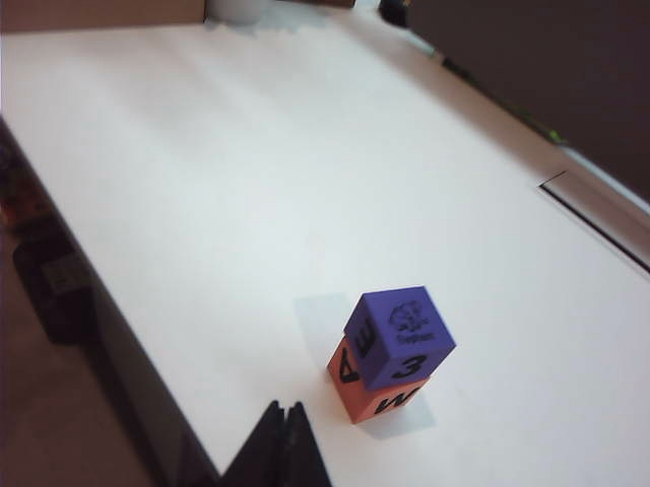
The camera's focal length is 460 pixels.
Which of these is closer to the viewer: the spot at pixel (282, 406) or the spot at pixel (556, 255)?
The spot at pixel (282, 406).
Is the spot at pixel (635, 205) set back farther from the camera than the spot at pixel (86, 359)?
Nope.
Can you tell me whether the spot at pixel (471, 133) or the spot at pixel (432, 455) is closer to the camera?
The spot at pixel (432, 455).
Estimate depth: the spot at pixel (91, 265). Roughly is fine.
39 cm.
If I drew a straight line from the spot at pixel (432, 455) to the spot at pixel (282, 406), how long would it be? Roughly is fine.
12 cm.
